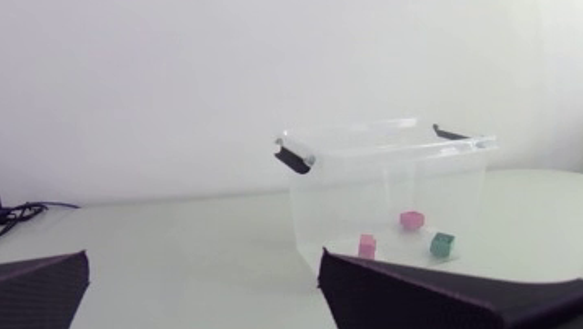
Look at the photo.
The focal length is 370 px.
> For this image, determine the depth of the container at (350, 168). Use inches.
I'd estimate 15 inches.
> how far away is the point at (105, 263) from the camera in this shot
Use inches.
Maybe 20 inches.
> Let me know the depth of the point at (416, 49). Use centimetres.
It's 81 centimetres away.
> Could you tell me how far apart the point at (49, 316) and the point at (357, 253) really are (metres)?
Around 0.40 metres, point to point.
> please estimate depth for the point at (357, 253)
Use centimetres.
That's 44 centimetres.
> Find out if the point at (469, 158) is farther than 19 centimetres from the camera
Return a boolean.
True
